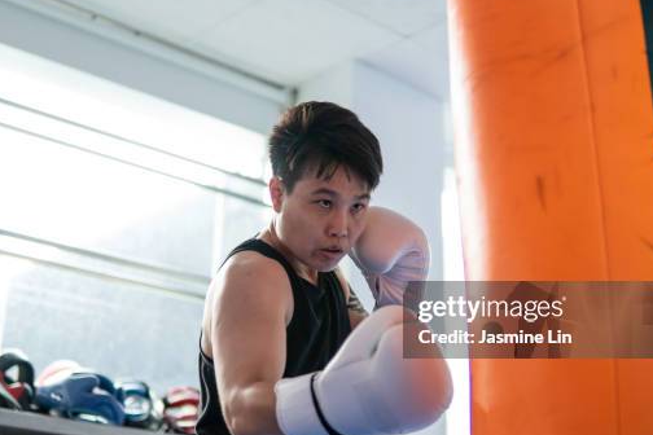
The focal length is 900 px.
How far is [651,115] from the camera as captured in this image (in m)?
1.21

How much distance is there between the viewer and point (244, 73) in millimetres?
4076

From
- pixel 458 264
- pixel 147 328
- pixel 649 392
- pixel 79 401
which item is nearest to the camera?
pixel 649 392

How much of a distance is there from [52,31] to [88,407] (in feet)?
5.11

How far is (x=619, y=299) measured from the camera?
1143 mm

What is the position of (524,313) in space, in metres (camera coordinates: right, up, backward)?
(0.26, -0.13, -1.18)

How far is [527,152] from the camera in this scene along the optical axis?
1.25 m

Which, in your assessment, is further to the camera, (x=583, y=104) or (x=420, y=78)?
(x=420, y=78)

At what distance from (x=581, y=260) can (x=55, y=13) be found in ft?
9.45

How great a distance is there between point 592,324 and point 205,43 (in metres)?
2.98

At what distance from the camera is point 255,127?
4064mm

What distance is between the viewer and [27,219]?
333 cm

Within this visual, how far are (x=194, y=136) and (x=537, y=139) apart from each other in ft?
9.57

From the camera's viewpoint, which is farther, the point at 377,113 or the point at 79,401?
the point at 377,113

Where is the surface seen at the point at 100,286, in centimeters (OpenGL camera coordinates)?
(-87, -27, -347)

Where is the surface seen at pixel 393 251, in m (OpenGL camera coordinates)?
(0.12, -0.06, -1.57)

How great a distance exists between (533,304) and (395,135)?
9.58 ft

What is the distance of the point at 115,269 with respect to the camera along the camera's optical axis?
351 cm

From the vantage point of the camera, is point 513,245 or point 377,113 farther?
point 377,113

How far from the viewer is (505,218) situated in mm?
1243

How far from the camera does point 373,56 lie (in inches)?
156

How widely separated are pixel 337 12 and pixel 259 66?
550mm

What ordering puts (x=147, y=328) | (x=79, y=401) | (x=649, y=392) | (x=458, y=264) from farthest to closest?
(x=458, y=264) > (x=147, y=328) > (x=79, y=401) > (x=649, y=392)
